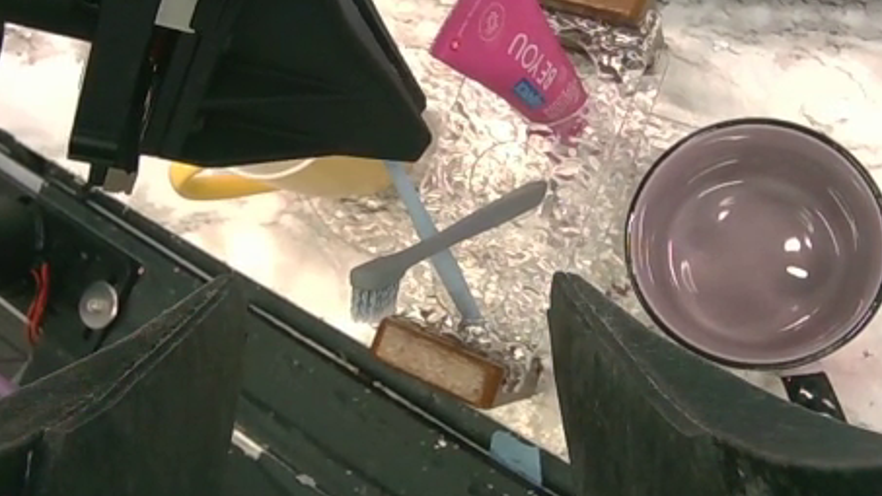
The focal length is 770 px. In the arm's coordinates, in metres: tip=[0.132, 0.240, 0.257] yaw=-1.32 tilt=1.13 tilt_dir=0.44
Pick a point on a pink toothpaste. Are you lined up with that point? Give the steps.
Pink toothpaste: pixel (495, 35)
Going straight down, the gripper lands at: (610, 339)
Gap right in the picture: about -0.010 m
Gap up in the picture: about 0.102 m
Picture right, in the arm's axes = (cos(yaw), sin(yaw)) = (cos(-1.32), sin(-1.32)) = (0.248, -0.969)
Picture up, in the arm's axes = (-sin(yaw), cos(yaw)) = (0.969, 0.248)
Move = gap right * picture right + gap up * picture up = -0.010 * (0.248, -0.969) + 0.102 * (0.969, 0.248) = (0.096, 0.035) m
New position = tip + move = (0.132, 0.240) + (0.096, 0.035) = (0.228, 0.275) m
Distance to move = sqrt(0.096^2 + 0.035^2) = 0.102 m
Lined up (within 0.02 m)? 0.102 >= 0.02, so no
